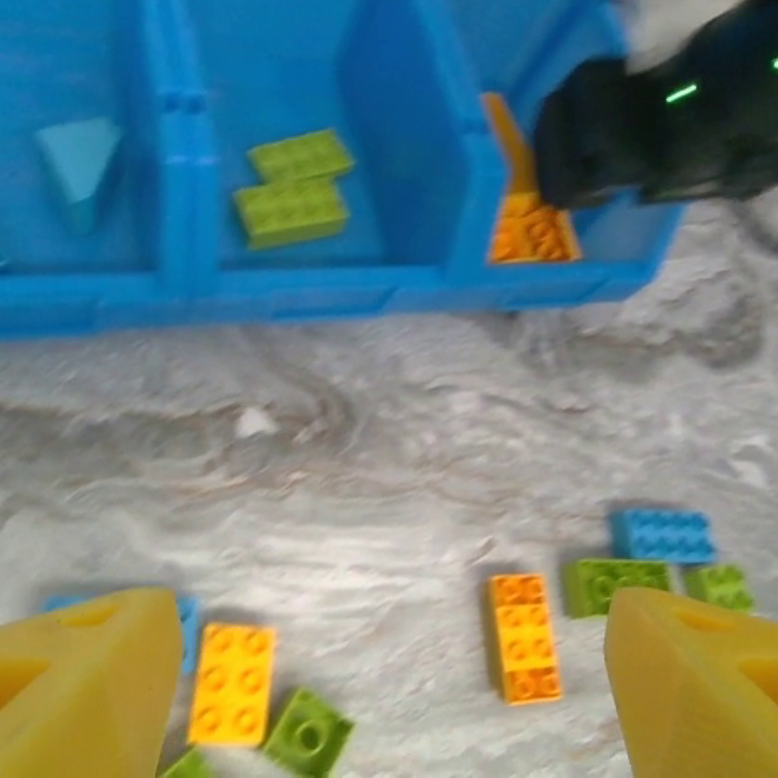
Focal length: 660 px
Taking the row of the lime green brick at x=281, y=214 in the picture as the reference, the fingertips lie below it.
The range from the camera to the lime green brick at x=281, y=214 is 39 cm.
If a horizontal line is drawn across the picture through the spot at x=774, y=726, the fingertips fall above it.
